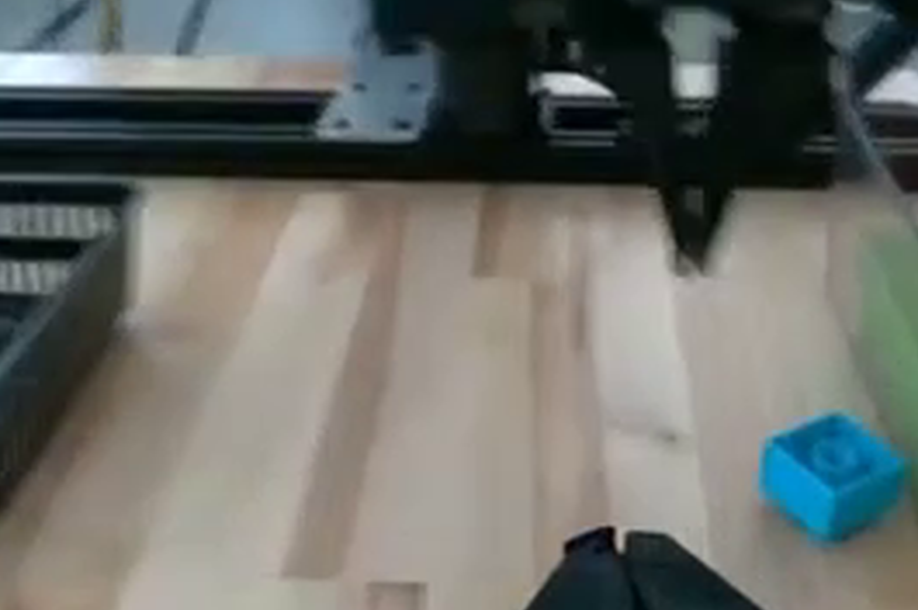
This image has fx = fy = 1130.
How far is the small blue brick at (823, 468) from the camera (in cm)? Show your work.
True size ≈ 4.0 cm
Edges: (781, 433), (882, 517)
Apparent size = sqrt((882 - 781)^2 + (517 - 433)^2) = 131 px
Depth = focal length * true size / apparent size = 1130 * 4.0 / 131 = 34.5 cm
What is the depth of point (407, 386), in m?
0.417
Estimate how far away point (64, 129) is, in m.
0.578
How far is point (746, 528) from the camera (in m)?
0.355
